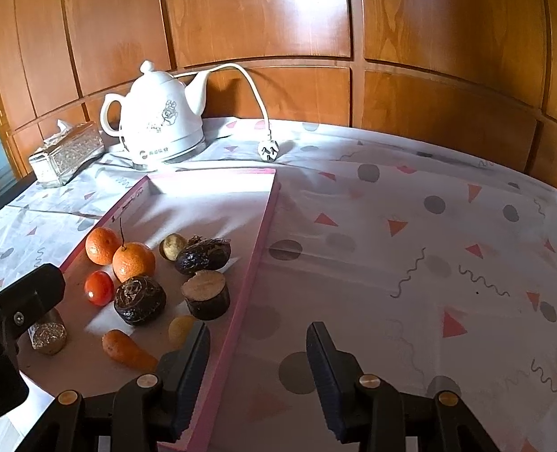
- So how far away from us is pixel (x=419, y=99) in this picture? (in meters) Digits only.
= 0.419
- Find the depth of pixel (x=349, y=45). (in meters) Digits only.
= 0.403
- Which is the more distant of pixel (x=314, y=115) and pixel (x=353, y=299)?
= pixel (x=314, y=115)
- Could you tell me how far apart pixel (x=419, y=99) and pixel (x=349, y=45) really are? (in meters) Digits only.
= 0.155
- Range to pixel (x=88, y=357)? (in meters) Digits only.
= 0.161
- how far away is pixel (x=316, y=128) from the camera in this shot
(in meters) Digits only.
= 0.482
- Guess how far pixel (x=339, y=92) is from the lens. (in meters) Digits only.
= 0.466
- Judging from the image, how far is pixel (x=88, y=357) from pixel (x=339, y=92)? (in meters) Digits only.
= 0.537
